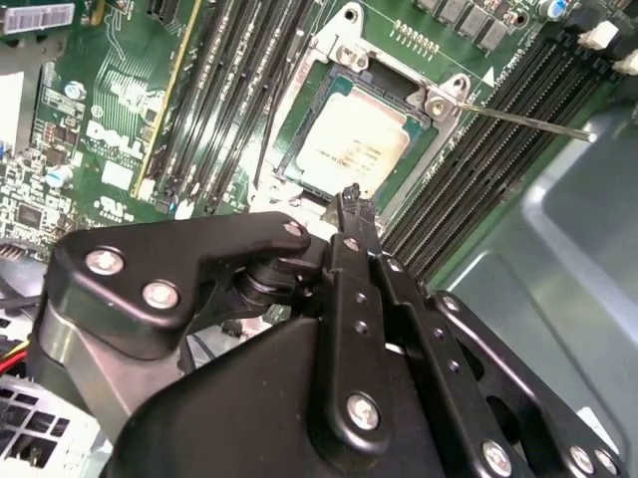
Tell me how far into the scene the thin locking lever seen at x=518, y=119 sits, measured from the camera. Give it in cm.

It's 13.4 cm away.

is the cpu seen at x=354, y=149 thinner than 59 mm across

yes

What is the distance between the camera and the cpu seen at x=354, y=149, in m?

I'd say 0.180 m.

